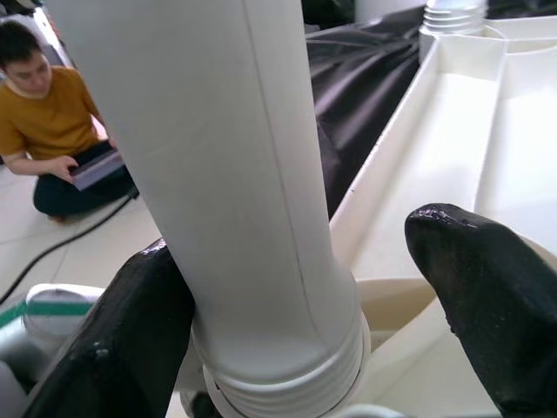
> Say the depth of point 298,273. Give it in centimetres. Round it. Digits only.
7
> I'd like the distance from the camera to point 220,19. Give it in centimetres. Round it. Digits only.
5
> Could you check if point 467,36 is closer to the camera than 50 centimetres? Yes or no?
yes
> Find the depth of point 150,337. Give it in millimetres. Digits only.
65
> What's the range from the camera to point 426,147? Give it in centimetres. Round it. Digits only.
24
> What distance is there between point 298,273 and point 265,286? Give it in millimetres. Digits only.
7
